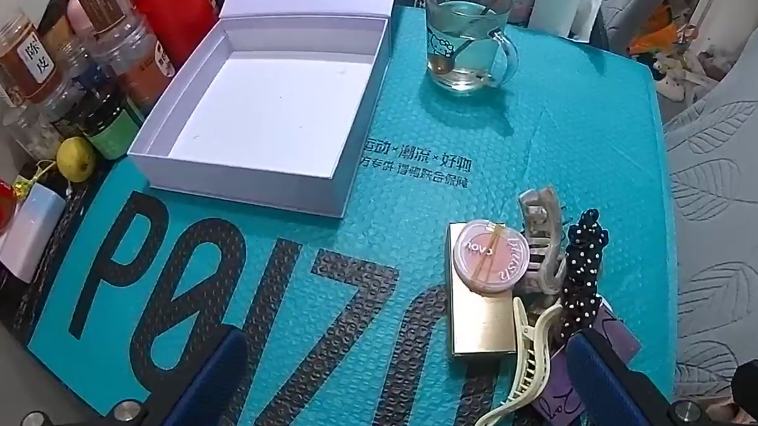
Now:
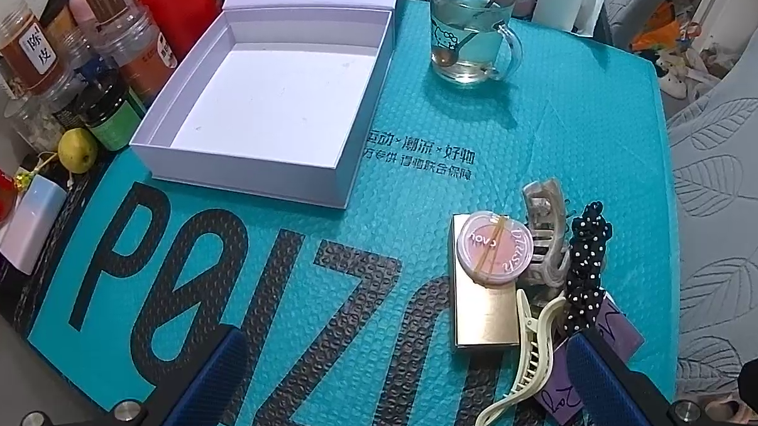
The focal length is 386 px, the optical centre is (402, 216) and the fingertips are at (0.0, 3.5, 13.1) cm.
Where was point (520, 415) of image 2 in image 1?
[517, 422]
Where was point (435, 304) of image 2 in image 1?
[432, 312]
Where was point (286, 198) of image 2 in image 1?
[282, 208]
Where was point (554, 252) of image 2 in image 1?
[550, 259]
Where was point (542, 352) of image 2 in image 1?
[539, 360]
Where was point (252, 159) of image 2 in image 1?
[248, 169]
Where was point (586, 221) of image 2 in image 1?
[582, 228]
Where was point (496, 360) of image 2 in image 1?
[493, 368]
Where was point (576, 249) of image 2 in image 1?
[572, 256]
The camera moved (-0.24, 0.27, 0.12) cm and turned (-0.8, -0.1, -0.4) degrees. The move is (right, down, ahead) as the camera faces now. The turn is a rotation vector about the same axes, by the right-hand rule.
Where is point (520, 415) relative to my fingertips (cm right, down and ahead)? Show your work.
Same point in image 1: (517, 422)
Lens distortion: too large to triangulate
Estimated depth ≈ 24.9 cm
Right of the camera ≈ 8.7 cm
Down from the camera ≈ 14.7 cm
Offset = (right, down, depth) - fingertips = (8.7, 14.7, 24.9) - (0.0, 3.5, 13.1) = (8.7, 11.2, 11.8) cm
Is that point where the fingertips would close? no
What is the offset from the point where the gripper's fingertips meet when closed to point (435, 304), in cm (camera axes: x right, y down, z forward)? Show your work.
Same point in image 1: (432, 312)
Lens distortion: small
Corrected for the turn = (432, 312) rotated by (0.8, 0.1, 0.4) degrees = (432, 307)
Disparity in x = 432 - 435 = -3 px, too small to triangulate
Estimated depth ≈ 29.2 cm
Right of the camera = (x - centre x) × depth / focal length = (435 - 402) × 29.2 / 386 = 2.5 cm
Down from the camera = (y - centre y) × depth / focal length = (304 - 216) × 29.2 / 386 = 6.7 cm
Offset = (right, down, depth) - fingertips = (2.5, 6.7, 29.2) - (0.0, 3.5, 13.1) = (2.5, 3.2, 16.1) cm
Is that point where the fingertips would close? no
